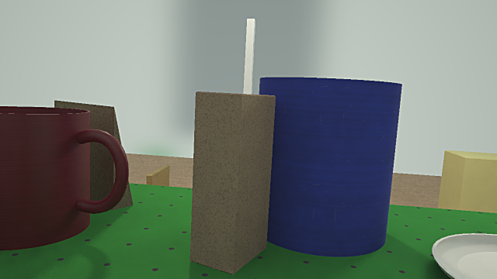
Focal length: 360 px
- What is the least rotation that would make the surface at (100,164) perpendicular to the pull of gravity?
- 90°.
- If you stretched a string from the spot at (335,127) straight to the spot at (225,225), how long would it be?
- 10 cm.
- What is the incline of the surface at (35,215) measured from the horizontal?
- 90°.
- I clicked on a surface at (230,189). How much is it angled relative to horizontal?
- 90°.
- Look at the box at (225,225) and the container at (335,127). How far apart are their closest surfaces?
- 1 cm.
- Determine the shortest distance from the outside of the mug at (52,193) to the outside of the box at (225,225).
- 6 cm.
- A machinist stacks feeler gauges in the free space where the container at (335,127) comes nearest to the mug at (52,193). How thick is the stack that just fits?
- 10 cm.
